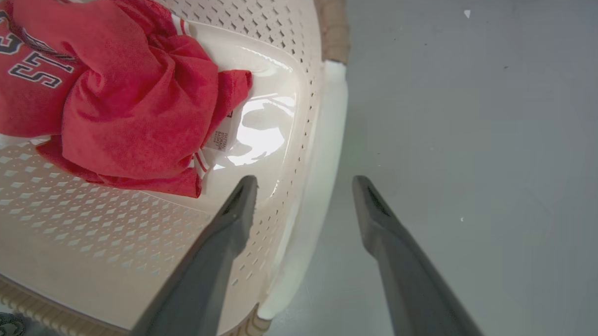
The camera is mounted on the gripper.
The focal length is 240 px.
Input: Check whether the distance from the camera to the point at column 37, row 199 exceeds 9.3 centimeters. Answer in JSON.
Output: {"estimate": true}
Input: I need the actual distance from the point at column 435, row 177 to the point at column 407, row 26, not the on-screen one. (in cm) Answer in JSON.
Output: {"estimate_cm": 14.3}
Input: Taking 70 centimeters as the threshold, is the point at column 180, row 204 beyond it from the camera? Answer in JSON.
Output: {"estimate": false}
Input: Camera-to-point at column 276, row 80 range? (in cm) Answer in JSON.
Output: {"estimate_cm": 24.9}
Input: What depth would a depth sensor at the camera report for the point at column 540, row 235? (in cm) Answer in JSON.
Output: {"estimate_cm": 23.3}
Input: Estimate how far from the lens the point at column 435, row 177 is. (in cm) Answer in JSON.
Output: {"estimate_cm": 23.8}
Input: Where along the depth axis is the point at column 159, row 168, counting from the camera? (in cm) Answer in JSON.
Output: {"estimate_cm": 22.4}
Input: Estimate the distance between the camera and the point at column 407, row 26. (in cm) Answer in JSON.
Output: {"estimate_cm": 21.7}
